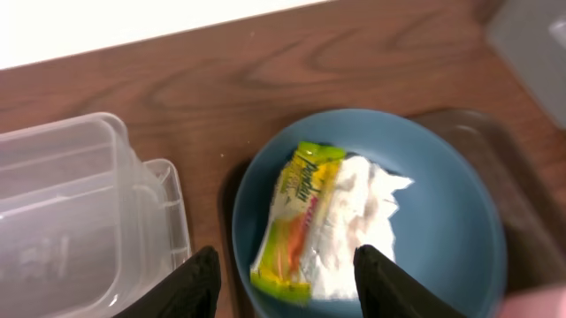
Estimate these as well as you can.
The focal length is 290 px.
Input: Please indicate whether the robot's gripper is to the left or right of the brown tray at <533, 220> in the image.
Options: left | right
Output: left
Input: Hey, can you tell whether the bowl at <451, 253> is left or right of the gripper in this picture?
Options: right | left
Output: right
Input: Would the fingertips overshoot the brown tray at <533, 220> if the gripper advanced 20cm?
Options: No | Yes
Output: Yes
